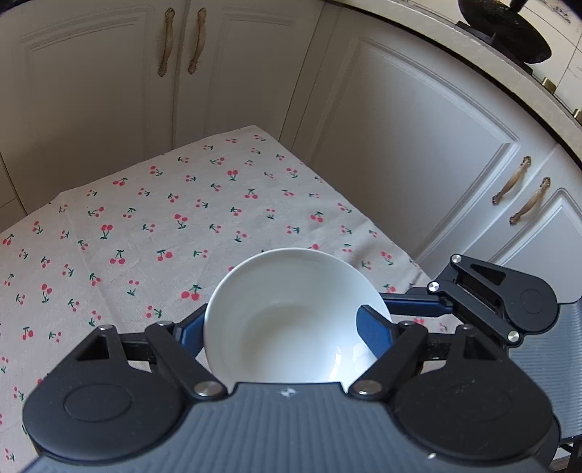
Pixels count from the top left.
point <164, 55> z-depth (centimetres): 37
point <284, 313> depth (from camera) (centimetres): 16
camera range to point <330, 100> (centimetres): 65
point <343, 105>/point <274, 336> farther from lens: point <343, 105>
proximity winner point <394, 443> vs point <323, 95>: point <394, 443>
